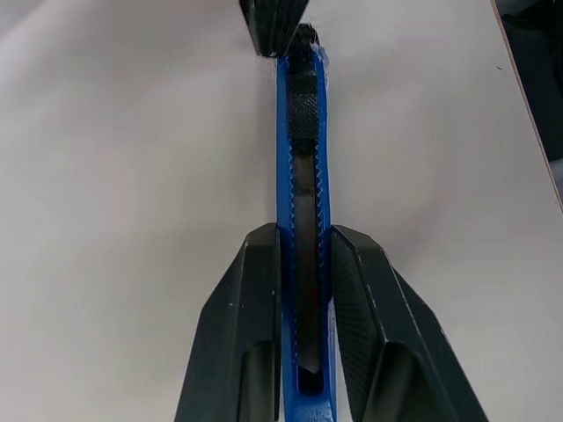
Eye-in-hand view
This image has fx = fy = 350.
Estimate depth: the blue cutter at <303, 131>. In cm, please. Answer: approximately 9.6 cm
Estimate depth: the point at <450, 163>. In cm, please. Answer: approximately 10.7 cm
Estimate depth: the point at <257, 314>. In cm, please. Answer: approximately 6.2 cm
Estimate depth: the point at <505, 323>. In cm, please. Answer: approximately 9.7 cm
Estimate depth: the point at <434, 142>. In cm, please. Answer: approximately 10.9 cm
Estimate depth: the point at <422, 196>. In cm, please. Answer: approximately 10.5 cm
